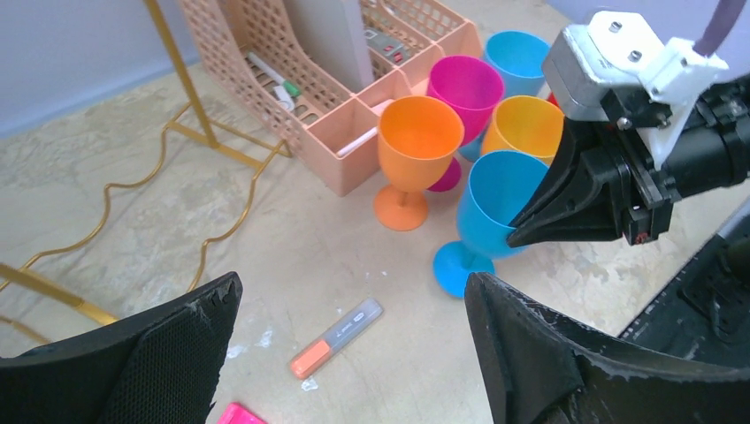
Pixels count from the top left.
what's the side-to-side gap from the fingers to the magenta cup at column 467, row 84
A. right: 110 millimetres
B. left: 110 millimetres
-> A
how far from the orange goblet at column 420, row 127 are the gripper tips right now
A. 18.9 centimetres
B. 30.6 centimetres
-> B
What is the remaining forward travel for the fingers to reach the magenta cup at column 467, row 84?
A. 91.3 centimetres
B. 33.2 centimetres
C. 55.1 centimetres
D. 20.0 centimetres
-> B
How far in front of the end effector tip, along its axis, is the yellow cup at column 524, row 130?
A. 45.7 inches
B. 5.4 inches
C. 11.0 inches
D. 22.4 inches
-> C
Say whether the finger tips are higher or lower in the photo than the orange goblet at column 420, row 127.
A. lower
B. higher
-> A
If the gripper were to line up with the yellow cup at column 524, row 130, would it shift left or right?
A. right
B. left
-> A
